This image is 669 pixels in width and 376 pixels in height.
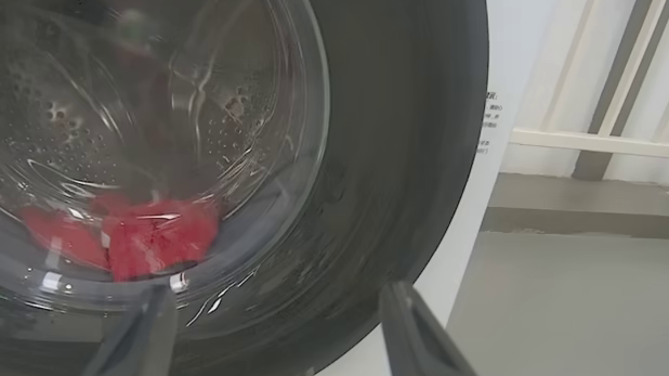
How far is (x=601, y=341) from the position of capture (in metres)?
1.085

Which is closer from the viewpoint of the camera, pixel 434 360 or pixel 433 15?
pixel 434 360

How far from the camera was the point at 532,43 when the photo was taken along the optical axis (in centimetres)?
40.5

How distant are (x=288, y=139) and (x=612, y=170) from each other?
5.456ft

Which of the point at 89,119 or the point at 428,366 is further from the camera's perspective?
the point at 89,119

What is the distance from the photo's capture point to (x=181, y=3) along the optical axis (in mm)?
371

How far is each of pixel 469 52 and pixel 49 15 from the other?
0.284m

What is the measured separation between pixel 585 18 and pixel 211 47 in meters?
1.407

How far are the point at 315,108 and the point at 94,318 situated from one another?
0.242 meters

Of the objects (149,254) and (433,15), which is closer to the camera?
(433,15)

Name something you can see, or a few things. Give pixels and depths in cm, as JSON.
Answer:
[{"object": "door", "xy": [70, 128], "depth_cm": 41.0}]

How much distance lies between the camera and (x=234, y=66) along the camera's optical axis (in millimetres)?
401

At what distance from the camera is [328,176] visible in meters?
0.384

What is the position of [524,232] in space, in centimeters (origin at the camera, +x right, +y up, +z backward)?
(53.7, -13.2, -154.3)

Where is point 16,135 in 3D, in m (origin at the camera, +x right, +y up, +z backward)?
(-0.252, 0.042, -0.399)

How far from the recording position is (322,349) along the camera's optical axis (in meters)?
0.409

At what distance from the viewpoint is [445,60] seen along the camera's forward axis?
34.5 centimetres

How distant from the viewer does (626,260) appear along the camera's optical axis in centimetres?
147.0
